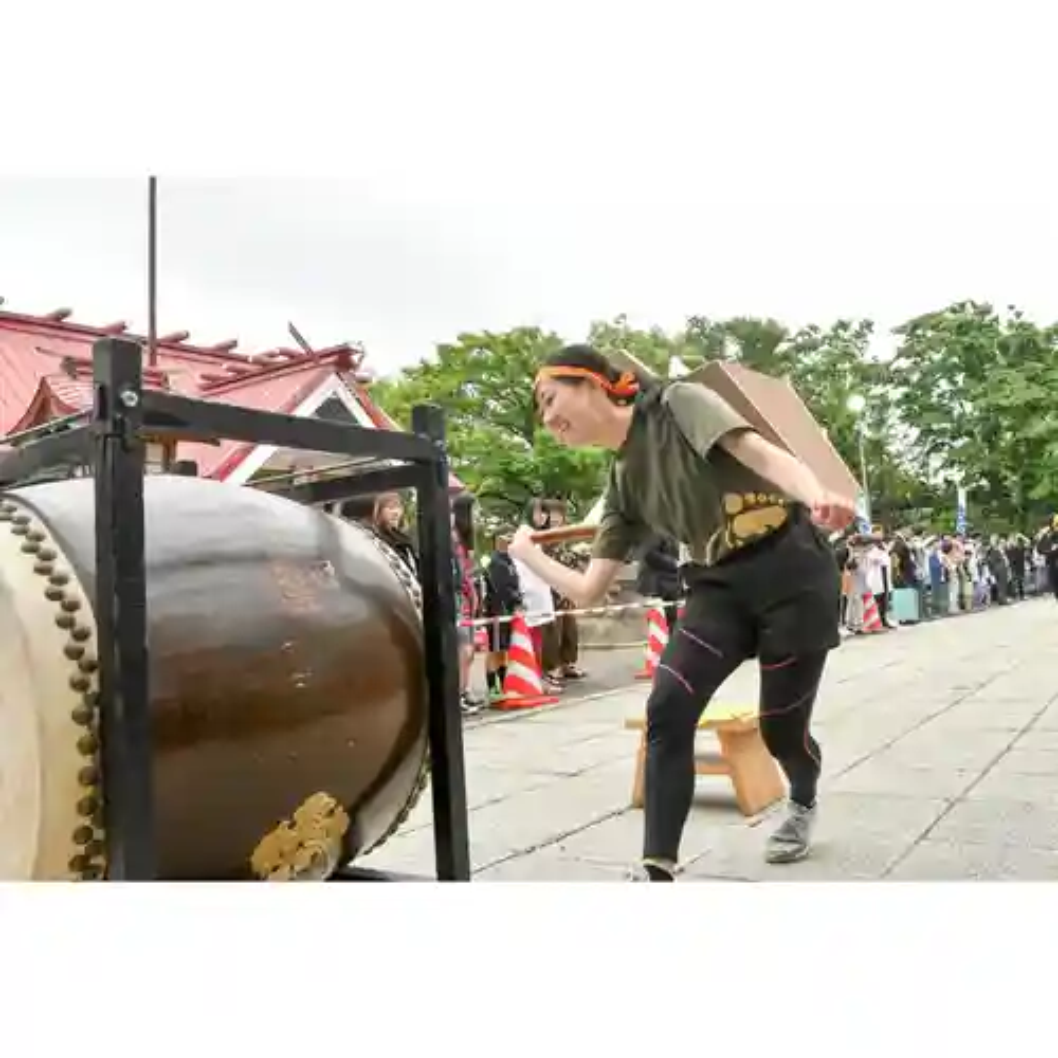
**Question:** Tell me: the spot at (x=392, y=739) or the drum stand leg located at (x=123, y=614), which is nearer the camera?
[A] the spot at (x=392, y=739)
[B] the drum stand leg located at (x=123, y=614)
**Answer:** [B] the drum stand leg located at (x=123, y=614)

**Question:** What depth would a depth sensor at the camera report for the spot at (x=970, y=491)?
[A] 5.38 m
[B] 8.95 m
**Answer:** [A] 5.38 m

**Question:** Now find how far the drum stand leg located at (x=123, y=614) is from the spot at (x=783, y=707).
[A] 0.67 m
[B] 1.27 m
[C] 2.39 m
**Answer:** [C] 2.39 m

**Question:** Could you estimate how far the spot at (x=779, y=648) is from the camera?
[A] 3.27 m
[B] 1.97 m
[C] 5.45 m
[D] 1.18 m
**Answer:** [C] 5.45 m

